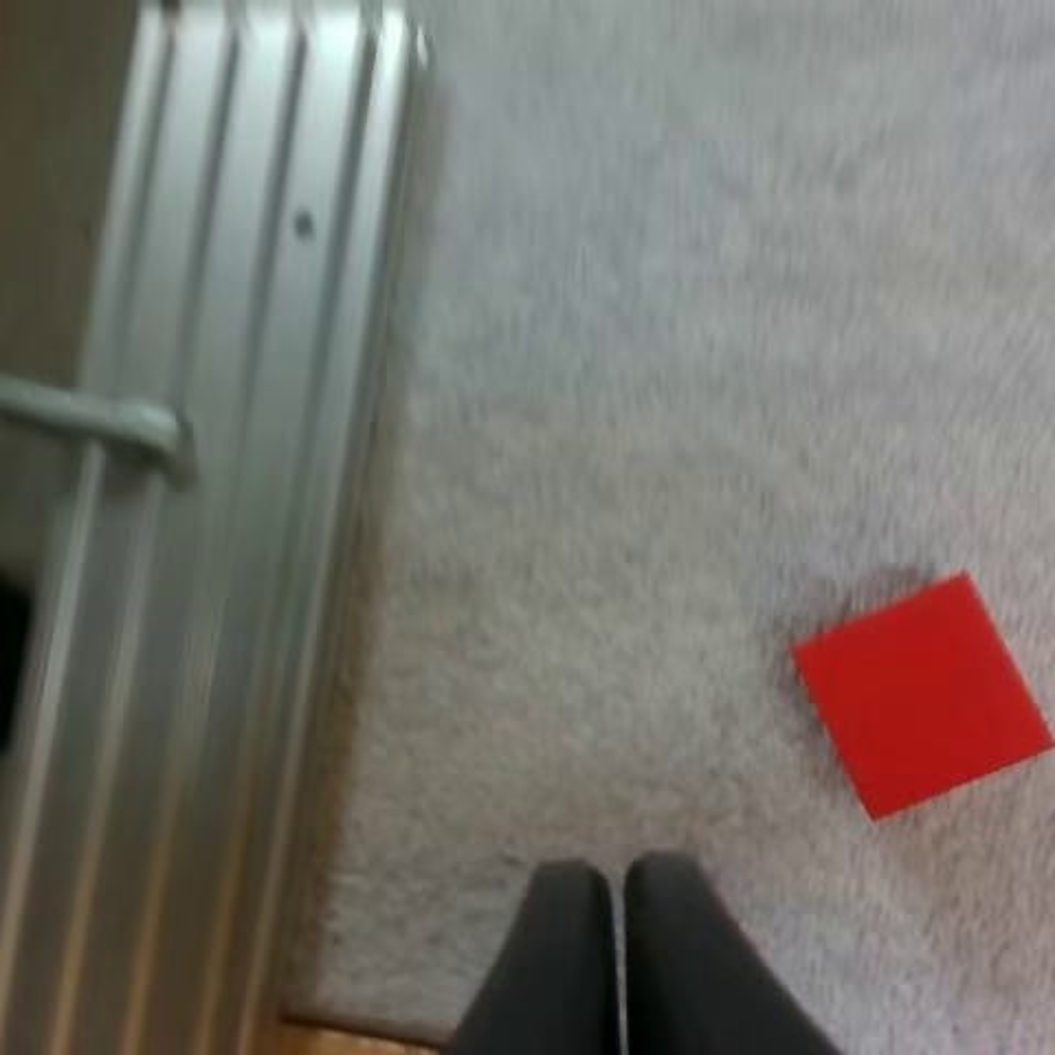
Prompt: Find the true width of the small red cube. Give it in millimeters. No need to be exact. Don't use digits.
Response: Forty millimetres

